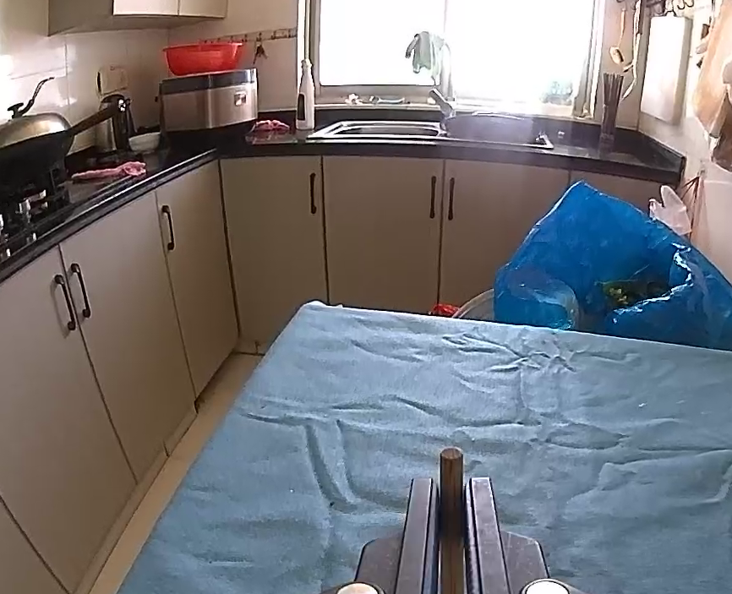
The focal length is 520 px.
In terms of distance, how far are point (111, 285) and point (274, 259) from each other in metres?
0.671

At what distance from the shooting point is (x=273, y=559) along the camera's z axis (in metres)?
0.341

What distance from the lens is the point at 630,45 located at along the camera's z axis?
1.535m

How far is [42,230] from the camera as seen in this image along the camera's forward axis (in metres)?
0.954

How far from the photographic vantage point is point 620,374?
535mm

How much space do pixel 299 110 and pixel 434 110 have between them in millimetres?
511

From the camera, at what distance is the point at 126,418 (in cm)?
122.9

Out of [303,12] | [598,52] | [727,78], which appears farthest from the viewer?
[303,12]

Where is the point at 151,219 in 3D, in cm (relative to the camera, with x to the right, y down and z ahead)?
(-57.5, -21.6, 129.8)

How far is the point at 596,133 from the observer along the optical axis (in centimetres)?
178.2

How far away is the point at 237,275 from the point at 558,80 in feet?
4.671

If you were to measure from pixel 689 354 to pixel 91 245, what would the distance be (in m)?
1.169

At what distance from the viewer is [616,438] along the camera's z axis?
0.441 metres

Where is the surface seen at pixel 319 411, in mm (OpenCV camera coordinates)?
(-47, 110, 499)

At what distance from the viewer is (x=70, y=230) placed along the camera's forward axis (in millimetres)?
992

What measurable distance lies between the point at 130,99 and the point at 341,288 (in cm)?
116.8

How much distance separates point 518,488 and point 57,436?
0.996 metres

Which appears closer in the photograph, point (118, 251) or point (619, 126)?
point (118, 251)

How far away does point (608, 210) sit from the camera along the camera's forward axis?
80.6 centimetres

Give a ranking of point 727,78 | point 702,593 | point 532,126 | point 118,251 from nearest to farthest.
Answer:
point 702,593, point 727,78, point 118,251, point 532,126

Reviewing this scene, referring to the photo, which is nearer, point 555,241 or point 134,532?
point 555,241

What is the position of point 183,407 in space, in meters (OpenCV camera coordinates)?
(-0.581, 0.327, 1.531)

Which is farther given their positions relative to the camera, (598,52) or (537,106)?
(537,106)
